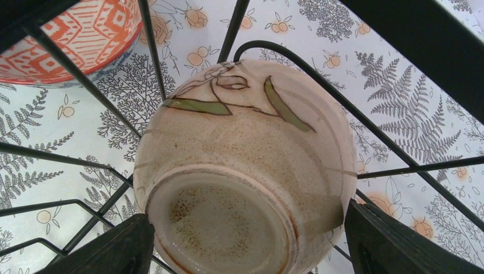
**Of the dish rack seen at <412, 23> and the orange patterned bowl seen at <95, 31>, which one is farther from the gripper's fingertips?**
The orange patterned bowl

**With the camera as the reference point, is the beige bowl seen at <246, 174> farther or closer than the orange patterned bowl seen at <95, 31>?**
Closer

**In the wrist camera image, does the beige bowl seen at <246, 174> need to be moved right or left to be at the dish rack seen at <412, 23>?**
Right

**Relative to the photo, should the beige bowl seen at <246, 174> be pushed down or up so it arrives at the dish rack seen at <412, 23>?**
Up

